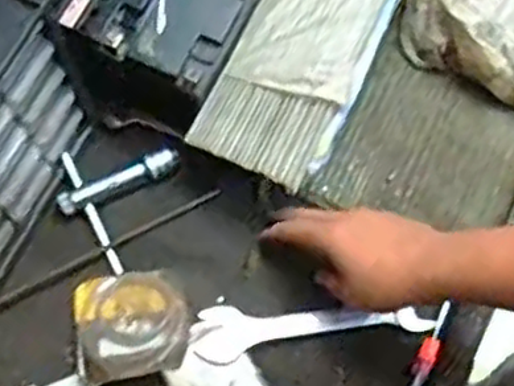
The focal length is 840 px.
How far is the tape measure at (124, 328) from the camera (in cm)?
70.2
